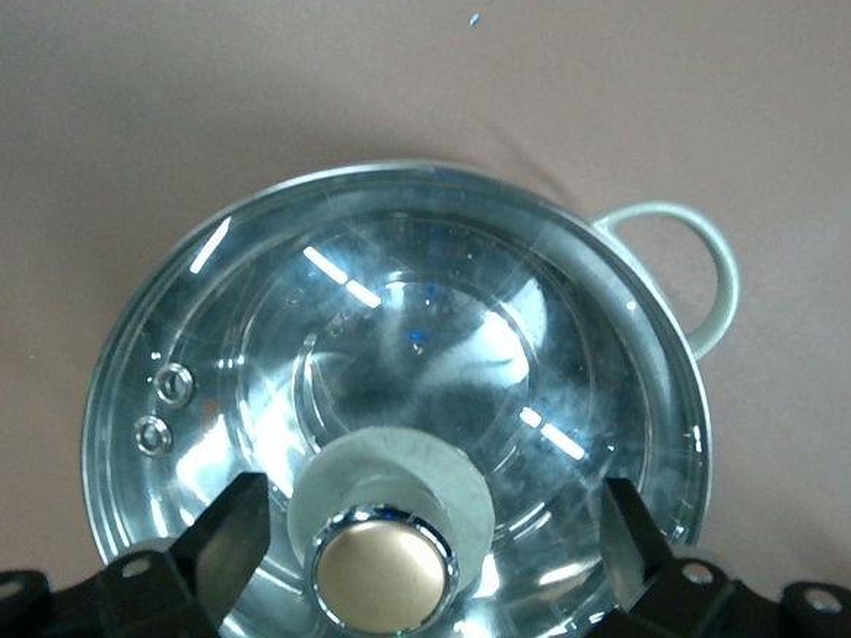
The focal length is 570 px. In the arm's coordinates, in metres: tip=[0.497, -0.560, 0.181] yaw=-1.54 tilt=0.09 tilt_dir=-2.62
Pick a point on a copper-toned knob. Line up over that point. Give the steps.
Copper-toned knob: at (381, 575)
Going straight down, the gripper lands at: (436, 493)
Gap right in the picture: about -0.017 m
Gap up in the picture: about -0.017 m
Picture right, in the arm's axes = (cos(yaw), sin(yaw)) = (cos(-1.54), sin(-1.54)) = (0.031, -1.000)
Picture up, in the arm's axes = (-sin(yaw), cos(yaw)) = (1.000, 0.031)
Move = gap right * picture right + gap up * picture up = -0.017 * (0.031, -1.000) + (-0.017) * (1.000, 0.031) = (-0.018, 0.016) m
Target = tip + move = (0.497, -0.560) + (-0.018, 0.016) = (0.479, -0.544) m
Distance to move = sqrt((-0.018)^2 + 0.016^2) = 0.024 m
Lined up already (within 0.02 m)? 0.024 >= 0.02, so no
